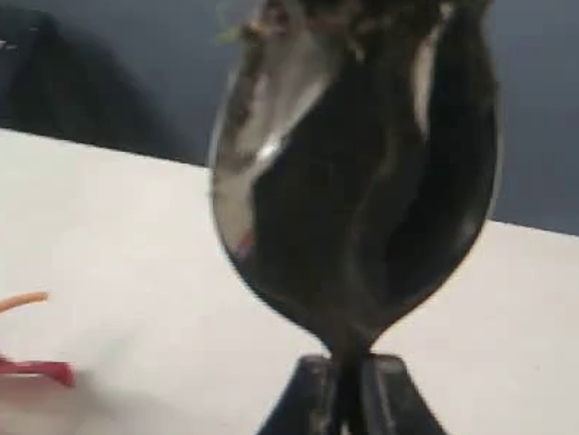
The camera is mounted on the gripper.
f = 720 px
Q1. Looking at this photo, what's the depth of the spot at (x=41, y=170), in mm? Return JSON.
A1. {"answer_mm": 459}

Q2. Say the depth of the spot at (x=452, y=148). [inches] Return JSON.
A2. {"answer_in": 4.1}

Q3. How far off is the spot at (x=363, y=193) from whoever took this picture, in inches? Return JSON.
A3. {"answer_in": 4.1}

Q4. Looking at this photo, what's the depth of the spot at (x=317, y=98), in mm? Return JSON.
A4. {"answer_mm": 100}

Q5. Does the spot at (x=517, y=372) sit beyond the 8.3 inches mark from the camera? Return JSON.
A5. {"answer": true}

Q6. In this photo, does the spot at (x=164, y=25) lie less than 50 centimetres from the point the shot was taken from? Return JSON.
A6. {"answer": false}

